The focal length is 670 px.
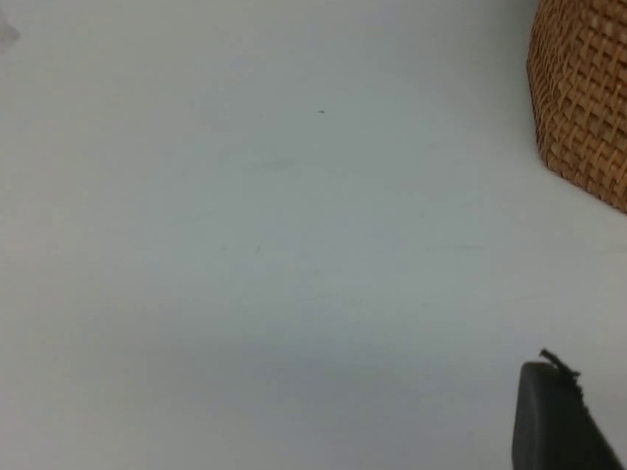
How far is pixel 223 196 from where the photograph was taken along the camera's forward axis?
1.034ft

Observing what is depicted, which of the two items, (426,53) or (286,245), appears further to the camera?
(426,53)

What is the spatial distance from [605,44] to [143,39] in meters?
0.276

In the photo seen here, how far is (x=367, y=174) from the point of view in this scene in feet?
1.064

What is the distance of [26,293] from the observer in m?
0.275

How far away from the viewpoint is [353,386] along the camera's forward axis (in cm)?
23.7

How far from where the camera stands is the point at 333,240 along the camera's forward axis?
292 mm

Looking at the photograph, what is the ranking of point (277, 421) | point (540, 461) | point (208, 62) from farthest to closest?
point (208, 62)
point (277, 421)
point (540, 461)

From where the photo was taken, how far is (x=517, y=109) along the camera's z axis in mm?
362

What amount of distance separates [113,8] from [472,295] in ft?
1.069

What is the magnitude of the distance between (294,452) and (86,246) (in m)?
0.134

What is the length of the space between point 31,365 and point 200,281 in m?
0.067

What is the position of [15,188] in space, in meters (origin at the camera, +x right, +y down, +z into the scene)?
(-0.137, -0.022, 0.323)

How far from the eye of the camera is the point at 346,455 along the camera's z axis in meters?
0.218

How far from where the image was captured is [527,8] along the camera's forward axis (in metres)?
0.452

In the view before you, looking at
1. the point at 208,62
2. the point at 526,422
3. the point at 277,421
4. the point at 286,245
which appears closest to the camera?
the point at 526,422

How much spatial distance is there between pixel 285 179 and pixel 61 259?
0.104 meters

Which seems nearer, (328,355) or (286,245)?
(328,355)

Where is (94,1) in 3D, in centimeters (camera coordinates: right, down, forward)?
(-14.7, -15.8, 46.6)

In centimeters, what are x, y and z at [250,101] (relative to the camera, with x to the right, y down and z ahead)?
(-3.5, -7.4, 37.3)

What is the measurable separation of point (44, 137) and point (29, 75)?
0.066 meters

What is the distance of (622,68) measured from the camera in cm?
27.1

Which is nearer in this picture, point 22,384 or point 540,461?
point 540,461
